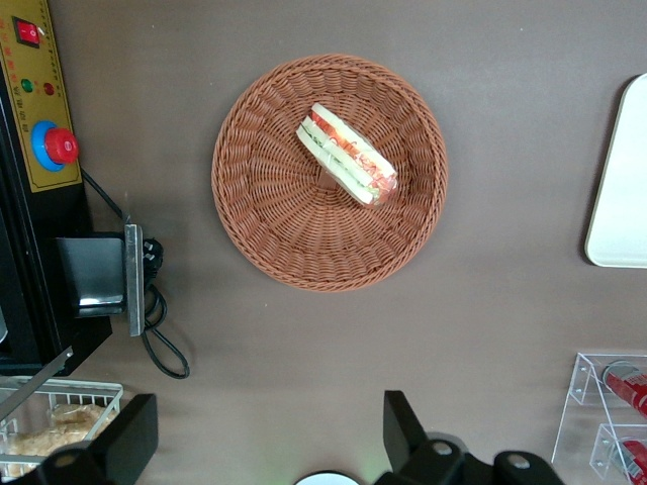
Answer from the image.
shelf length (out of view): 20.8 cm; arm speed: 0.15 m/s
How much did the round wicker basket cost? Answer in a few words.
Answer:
Can't tell from the photo.
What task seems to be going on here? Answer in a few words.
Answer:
Possibly picking up or placing food items.
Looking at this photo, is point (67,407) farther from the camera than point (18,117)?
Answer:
yes
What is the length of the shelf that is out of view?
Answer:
The shelf's length is given as 20.8 cm.
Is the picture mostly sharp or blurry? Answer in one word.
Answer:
Sharp
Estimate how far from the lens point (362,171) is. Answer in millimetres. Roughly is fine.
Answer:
424 mm
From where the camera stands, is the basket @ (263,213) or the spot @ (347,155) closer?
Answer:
the spot @ (347,155)
